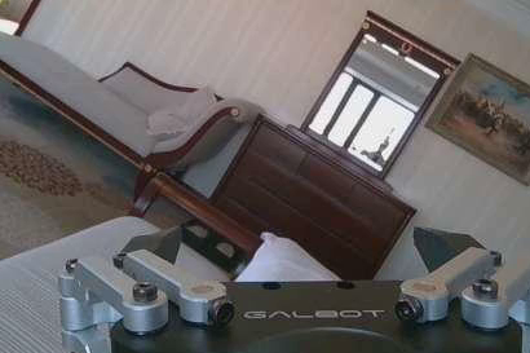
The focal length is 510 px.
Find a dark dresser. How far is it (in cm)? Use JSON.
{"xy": [290, 188], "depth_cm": 326.7}
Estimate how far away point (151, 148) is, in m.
3.168
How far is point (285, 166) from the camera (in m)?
3.276
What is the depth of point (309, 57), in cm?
375.2
